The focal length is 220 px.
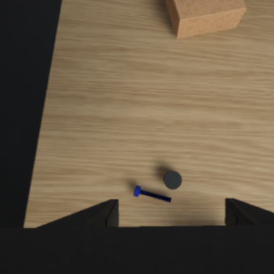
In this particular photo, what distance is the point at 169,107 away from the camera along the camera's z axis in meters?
0.26

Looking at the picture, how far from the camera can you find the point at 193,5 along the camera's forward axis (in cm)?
23.4

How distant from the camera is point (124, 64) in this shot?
270 millimetres

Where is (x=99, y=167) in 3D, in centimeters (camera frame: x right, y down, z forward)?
(-3.8, 3.2, 25.5)

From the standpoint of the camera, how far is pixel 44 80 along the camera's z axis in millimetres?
1110

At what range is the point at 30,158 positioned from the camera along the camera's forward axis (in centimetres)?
106.1

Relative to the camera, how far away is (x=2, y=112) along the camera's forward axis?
1.10m

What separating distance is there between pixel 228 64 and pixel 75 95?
195 millimetres

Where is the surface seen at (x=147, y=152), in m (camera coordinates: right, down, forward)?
(0.014, 0.017, 0.252)

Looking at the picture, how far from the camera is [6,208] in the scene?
1.04m

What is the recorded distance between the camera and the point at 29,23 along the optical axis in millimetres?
1160
